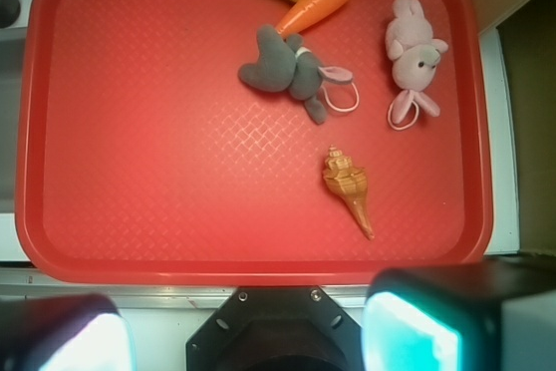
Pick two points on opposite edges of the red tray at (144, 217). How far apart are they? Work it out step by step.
Physical span: about 41.2 cm
Edges: (20, 121), (485, 121)
Apparent span = 485 - 20 = 465 px
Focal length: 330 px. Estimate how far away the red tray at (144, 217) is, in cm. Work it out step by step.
Distance from the camera = focal length * physical span / apparent span = 330 * 41.2 / 465 = 29.2 cm
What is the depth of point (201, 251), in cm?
28.4
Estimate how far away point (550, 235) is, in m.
0.265
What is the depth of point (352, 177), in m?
0.264
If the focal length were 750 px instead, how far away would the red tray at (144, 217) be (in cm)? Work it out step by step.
Distance from the camera = focal length * physical span / apparent span = 750 * 41.2 / 465 = 66.5 cm
